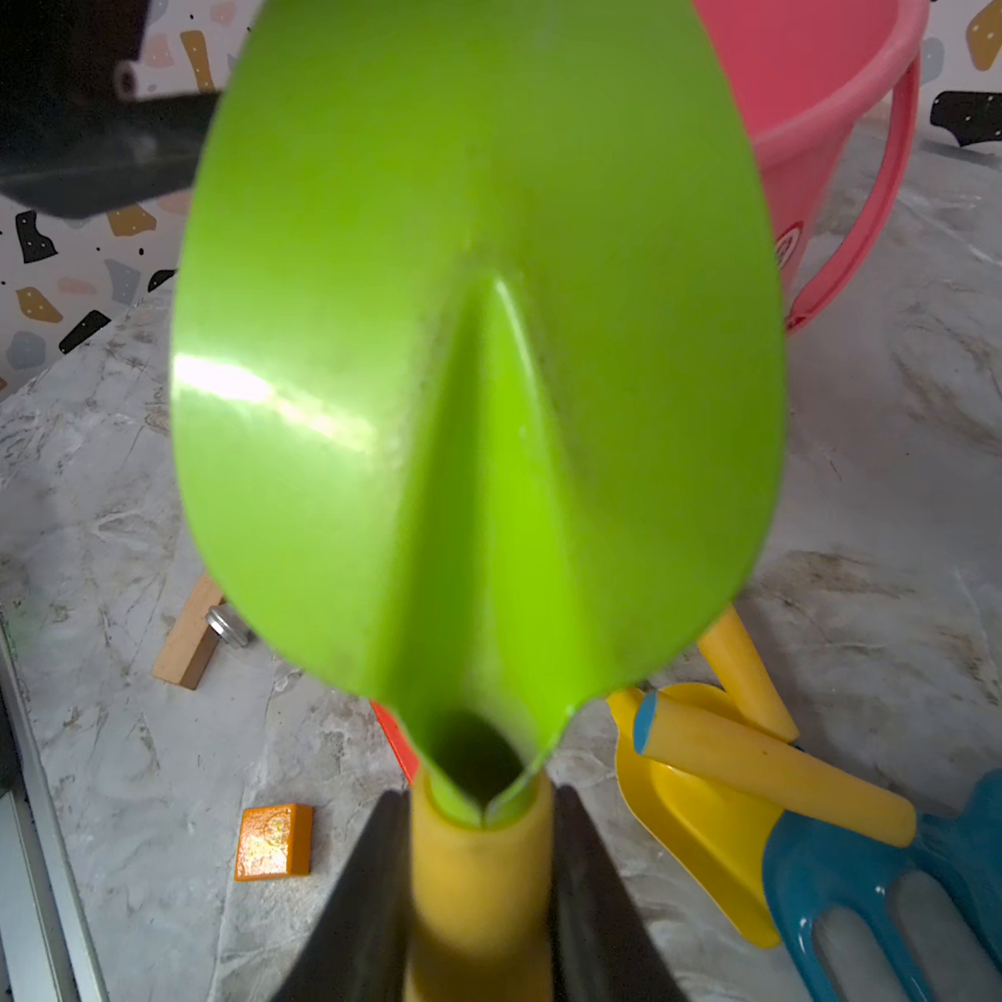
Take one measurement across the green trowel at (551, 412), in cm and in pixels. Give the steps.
True size ≈ 6.3 cm
Edge pixels: (170, 412), (786, 412)
Size in the image = 786 − 170 = 616 px
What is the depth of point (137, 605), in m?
0.376
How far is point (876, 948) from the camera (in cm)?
21.6
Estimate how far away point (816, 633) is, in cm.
27.2
